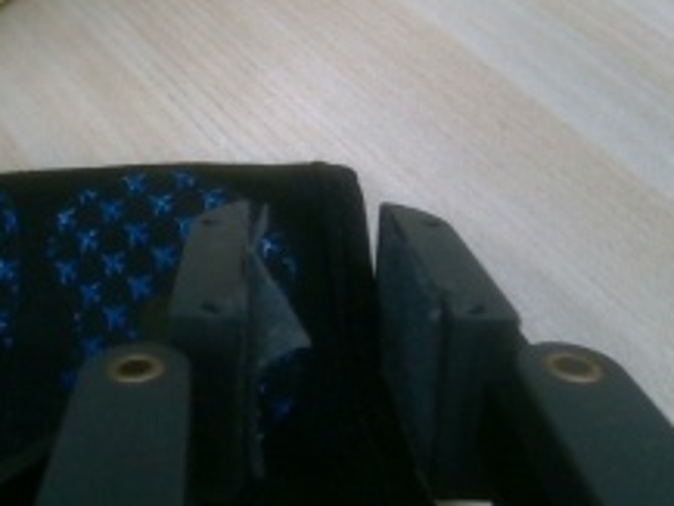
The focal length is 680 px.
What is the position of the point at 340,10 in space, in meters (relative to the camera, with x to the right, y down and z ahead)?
(0.000, -0.052, 0.143)

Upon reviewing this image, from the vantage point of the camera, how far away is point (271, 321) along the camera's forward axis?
0.291 feet

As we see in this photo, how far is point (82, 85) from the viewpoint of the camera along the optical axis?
14.1 cm

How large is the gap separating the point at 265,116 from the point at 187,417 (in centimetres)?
8.5

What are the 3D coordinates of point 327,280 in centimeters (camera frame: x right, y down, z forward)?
(-0.2, 0.4, 9.5)

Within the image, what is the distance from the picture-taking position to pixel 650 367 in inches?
4.43

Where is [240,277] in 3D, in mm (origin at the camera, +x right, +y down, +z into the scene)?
(-11, 3, 77)

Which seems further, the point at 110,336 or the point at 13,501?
the point at 110,336

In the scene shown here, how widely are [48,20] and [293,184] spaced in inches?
3.57

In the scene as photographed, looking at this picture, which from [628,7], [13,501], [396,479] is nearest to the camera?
[13,501]

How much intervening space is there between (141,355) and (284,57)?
3.49 inches

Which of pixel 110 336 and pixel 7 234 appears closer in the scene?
pixel 110 336

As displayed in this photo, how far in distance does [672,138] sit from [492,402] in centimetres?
7.8

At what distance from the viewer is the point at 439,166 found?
0.128 m

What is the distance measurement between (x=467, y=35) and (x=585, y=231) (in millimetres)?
46

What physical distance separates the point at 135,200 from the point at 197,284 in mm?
31

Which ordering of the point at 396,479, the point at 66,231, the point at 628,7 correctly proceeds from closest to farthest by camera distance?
the point at 396,479 < the point at 66,231 < the point at 628,7

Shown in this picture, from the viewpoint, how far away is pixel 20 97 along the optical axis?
14.2cm

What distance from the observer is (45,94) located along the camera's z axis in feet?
0.463

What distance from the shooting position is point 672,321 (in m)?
0.115

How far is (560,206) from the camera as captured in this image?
0.405ft

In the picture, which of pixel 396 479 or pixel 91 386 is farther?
pixel 396 479

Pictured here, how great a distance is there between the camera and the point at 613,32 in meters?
0.136
